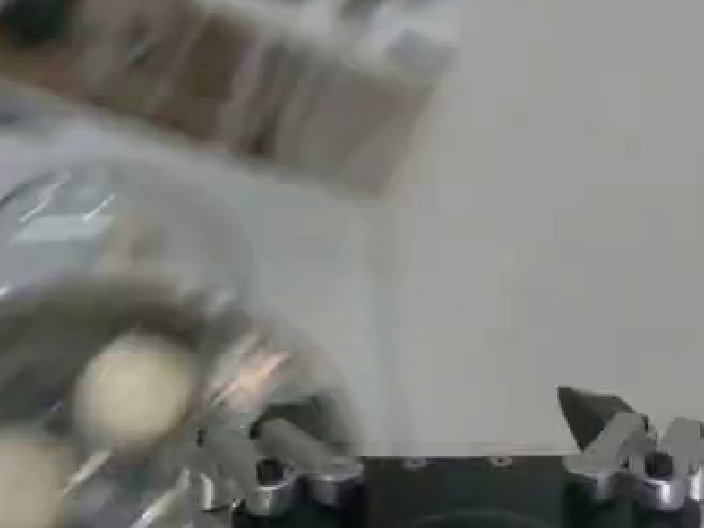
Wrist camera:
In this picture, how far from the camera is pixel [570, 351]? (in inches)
19 in

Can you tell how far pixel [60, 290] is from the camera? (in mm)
422 mm

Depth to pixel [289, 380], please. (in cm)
47 cm

